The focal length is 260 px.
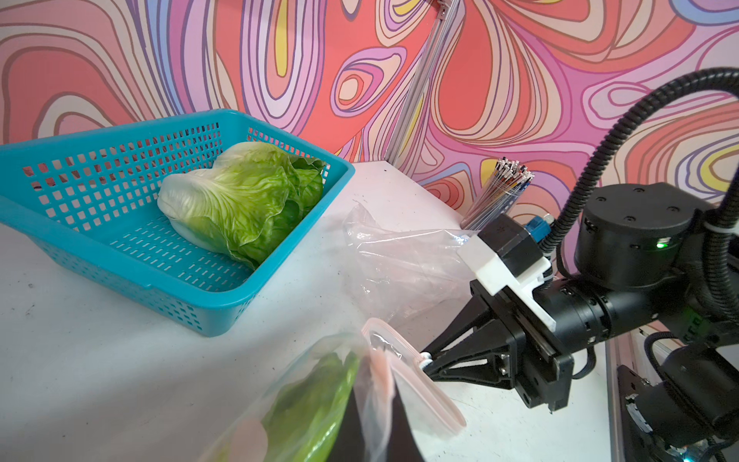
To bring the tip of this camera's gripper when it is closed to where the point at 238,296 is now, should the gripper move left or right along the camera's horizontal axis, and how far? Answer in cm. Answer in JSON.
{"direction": "left", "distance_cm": 10.4}

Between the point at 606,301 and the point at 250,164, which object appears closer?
the point at 606,301

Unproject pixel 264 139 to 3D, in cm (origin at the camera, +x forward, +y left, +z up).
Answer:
(48.1, 19.8, 15.3)

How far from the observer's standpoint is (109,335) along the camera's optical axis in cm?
24.2

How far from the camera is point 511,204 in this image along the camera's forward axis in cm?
61.5

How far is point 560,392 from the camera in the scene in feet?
0.662

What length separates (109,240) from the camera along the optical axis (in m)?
0.315

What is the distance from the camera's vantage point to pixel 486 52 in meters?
0.684

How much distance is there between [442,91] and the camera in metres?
0.783

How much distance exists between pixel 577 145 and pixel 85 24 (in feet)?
2.904

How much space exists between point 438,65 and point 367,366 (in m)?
0.871

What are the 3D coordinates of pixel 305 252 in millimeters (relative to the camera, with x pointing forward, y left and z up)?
(418, 105, -38)

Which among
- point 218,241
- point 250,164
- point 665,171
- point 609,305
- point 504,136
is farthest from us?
point 504,136

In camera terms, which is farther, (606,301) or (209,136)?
(209,136)

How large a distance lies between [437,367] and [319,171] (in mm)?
338

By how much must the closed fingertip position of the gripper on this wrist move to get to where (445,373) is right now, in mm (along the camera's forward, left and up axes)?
(141, -68, -75)

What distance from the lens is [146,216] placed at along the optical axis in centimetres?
35.3

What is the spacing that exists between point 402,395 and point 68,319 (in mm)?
312

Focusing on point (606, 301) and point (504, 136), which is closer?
point (606, 301)

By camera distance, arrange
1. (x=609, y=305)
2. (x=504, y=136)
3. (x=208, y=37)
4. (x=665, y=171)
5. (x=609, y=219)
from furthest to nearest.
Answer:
(x=504, y=136), (x=665, y=171), (x=208, y=37), (x=609, y=305), (x=609, y=219)

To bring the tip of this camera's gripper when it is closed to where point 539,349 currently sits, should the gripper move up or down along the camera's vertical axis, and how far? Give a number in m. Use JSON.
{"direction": "down", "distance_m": 0.039}

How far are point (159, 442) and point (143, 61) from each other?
0.448m

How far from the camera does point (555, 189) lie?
650 millimetres

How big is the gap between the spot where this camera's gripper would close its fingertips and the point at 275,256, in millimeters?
174

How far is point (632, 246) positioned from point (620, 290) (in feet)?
0.145

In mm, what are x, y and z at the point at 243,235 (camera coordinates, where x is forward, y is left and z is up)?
(287, 141, -8)

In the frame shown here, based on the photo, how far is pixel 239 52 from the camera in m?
0.453
